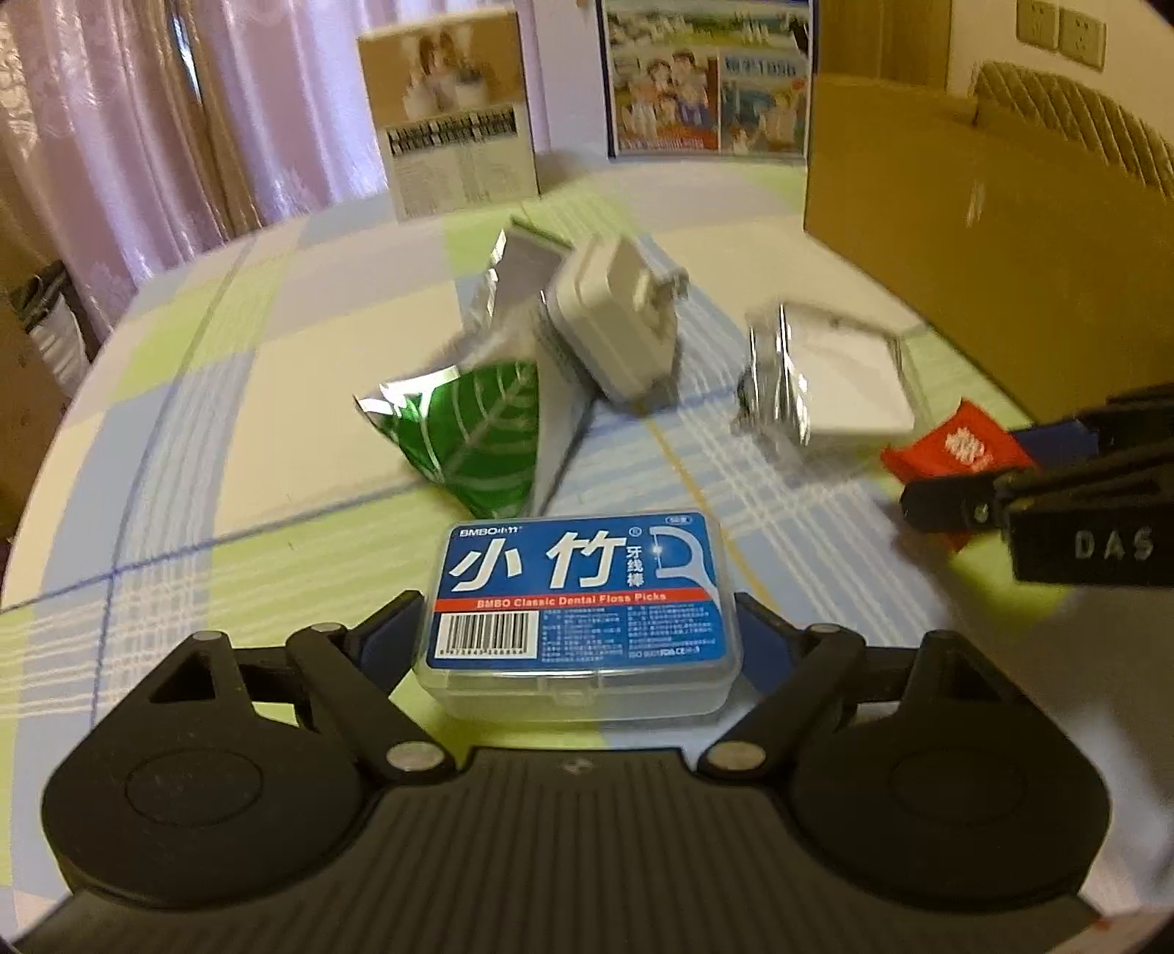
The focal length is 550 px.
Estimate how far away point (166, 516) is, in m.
0.23
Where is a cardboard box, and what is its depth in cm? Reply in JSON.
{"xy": [939, 173], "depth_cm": 22.1}
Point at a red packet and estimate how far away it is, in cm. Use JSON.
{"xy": [968, 445], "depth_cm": 15.9}
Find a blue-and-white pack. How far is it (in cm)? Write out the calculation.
Location: (556, 617)
Edges: (424, 624), (734, 612)
Size in pixels = √((734 - 424)² + (624 - 612)²) = 310 px
Real size ≈ 7.7 cm
Depth = focal length · real size / size in pixels = 550 · 7.7 / 310 = 13.7 cm
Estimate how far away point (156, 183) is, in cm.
88.8
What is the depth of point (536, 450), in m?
0.21
